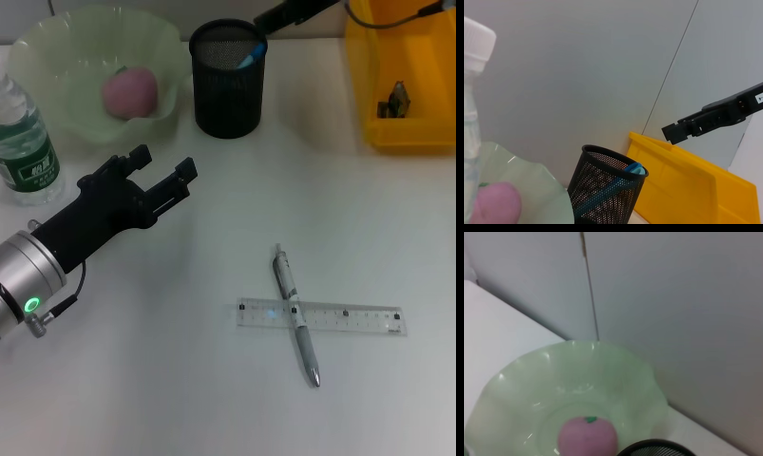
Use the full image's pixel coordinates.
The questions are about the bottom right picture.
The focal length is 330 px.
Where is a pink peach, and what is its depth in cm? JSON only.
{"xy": [587, 444], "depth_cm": 33.8}
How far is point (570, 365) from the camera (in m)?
0.44
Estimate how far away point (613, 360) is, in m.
0.43
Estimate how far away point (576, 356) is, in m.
0.44
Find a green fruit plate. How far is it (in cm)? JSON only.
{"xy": [512, 396], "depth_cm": 40.9}
